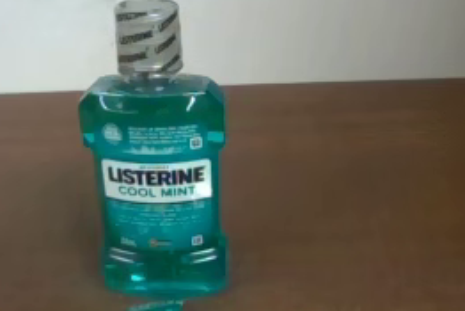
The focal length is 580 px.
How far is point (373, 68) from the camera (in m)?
0.64
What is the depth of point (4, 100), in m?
0.62
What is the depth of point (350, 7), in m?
0.60
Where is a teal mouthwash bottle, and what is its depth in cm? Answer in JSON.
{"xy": [153, 111], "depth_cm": 29.8}
